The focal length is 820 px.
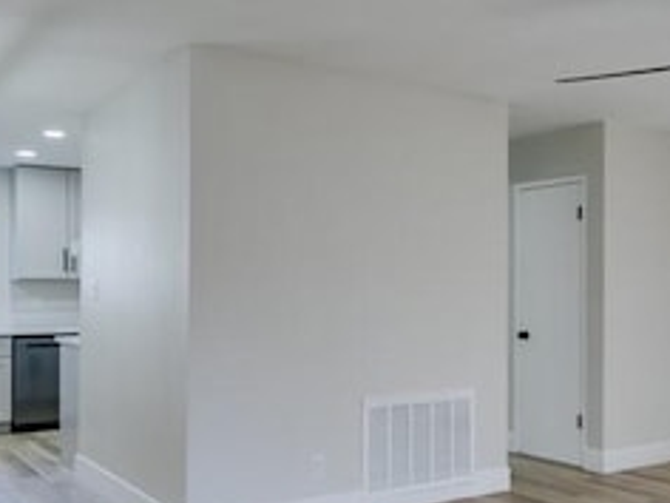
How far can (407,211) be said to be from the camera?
4.91 metres

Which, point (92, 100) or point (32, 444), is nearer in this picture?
point (92, 100)

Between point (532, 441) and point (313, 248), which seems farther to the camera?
point (532, 441)

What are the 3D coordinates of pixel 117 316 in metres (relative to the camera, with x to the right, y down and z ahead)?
(-1.33, 0.41, 5.13)

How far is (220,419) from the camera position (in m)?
4.19

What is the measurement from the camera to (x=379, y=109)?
15.9 feet

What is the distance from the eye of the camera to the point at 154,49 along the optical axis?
430cm

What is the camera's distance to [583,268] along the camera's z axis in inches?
237

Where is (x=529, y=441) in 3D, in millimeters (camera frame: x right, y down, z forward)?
(1557, 1520, 6396)

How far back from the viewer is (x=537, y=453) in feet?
20.7

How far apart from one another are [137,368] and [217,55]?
1.83 m

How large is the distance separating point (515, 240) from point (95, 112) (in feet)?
11.0

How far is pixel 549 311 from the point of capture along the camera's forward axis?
6305 mm

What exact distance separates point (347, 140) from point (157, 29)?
4.07ft

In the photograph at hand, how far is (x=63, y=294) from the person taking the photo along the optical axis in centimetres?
847

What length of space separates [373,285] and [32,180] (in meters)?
4.62

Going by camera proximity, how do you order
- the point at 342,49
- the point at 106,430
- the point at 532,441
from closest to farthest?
1. the point at 342,49
2. the point at 106,430
3. the point at 532,441

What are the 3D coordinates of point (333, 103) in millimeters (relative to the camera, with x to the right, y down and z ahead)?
(3, -822, 4653)

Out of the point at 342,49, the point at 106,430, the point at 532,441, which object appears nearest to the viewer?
the point at 342,49

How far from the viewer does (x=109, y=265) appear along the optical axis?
529 cm

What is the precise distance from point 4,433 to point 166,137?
423 cm

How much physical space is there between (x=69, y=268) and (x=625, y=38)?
5949 millimetres

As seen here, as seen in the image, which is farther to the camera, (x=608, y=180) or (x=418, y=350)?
(x=608, y=180)
